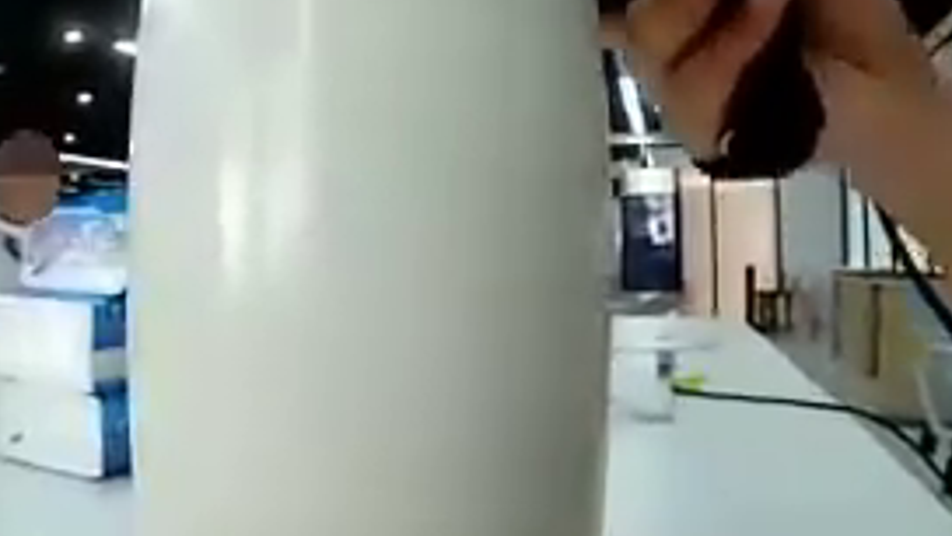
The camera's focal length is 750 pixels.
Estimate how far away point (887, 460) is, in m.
0.389
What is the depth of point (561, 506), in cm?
7.8
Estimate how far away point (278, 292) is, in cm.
7.1
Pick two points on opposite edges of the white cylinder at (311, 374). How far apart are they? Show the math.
Real span ~ 5.3 cm
Edge pixels: (134, 374), (603, 374)
Apparent span = 603 - 134 = 469 px
